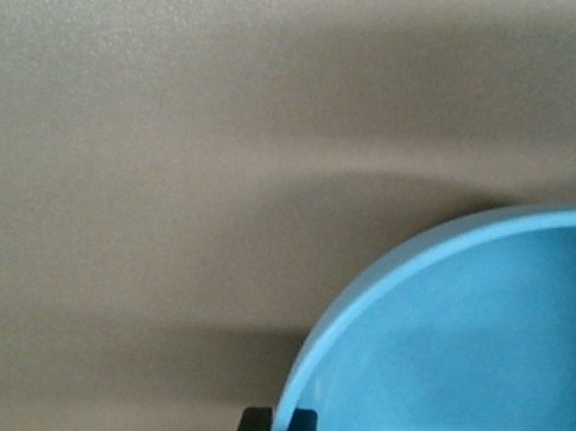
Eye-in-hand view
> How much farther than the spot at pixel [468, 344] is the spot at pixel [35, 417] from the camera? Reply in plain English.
Depth difference is 2.9 centimeters.
